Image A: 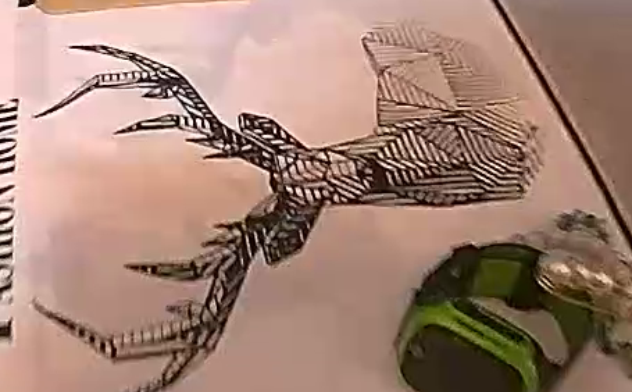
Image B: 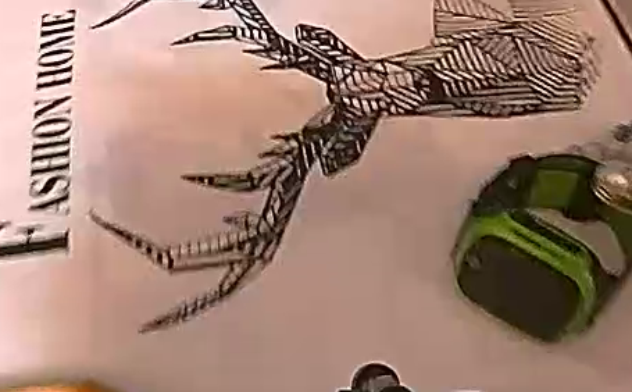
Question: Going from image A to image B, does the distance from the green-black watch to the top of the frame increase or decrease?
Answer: decrease

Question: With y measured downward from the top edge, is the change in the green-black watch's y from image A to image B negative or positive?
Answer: negative

